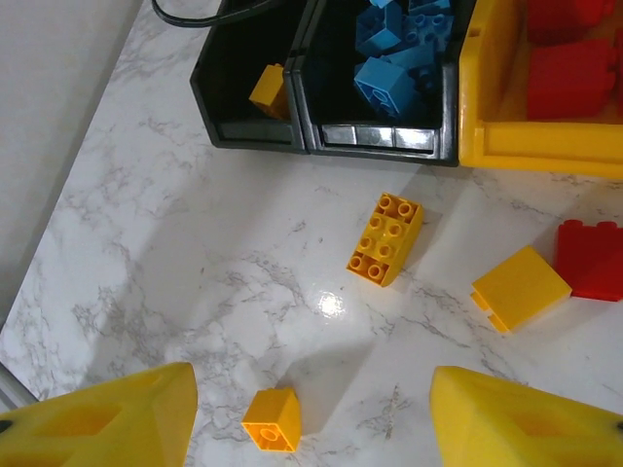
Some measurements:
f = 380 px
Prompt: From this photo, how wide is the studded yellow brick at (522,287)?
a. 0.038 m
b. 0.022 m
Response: a

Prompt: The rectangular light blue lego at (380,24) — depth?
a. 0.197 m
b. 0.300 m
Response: b

